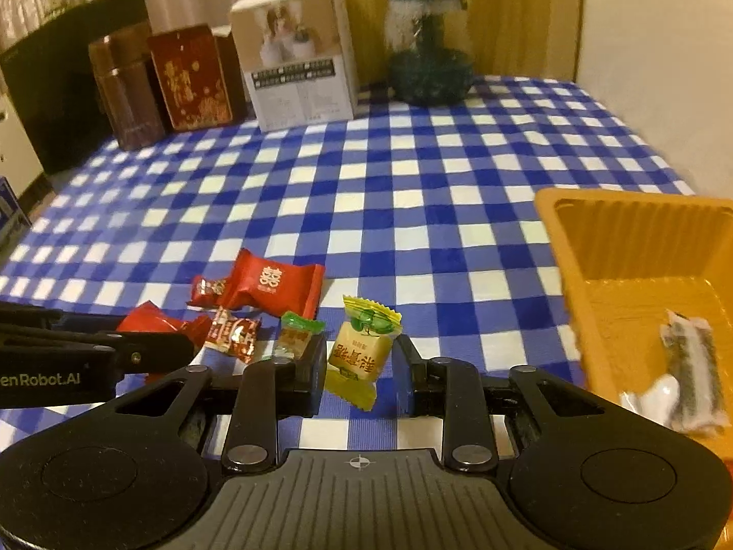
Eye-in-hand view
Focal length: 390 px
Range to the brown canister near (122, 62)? Approximately 17 inches.
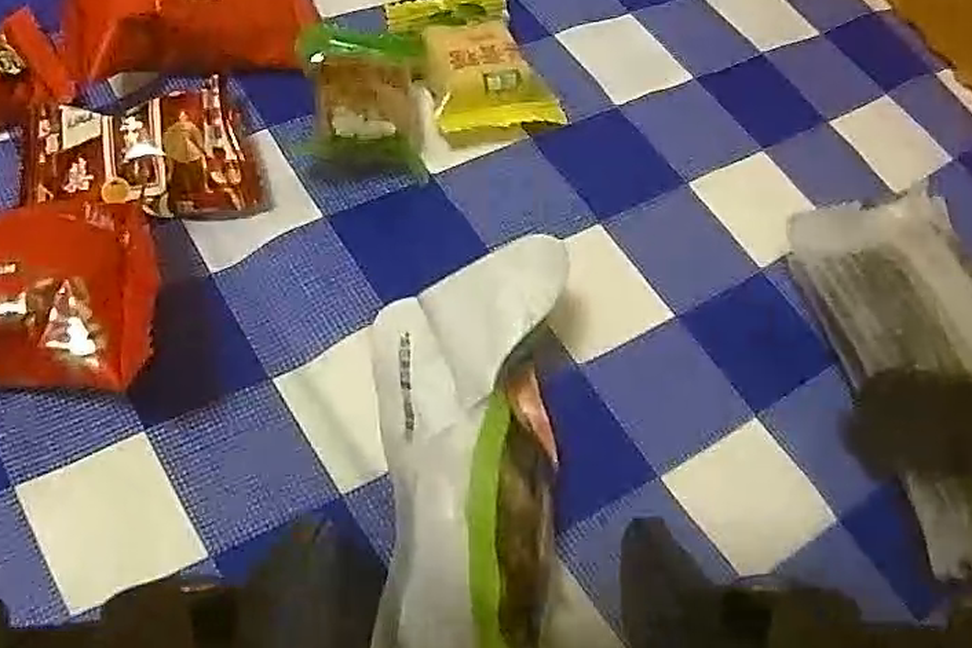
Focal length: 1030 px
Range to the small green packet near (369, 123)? Approximately 8 inches.
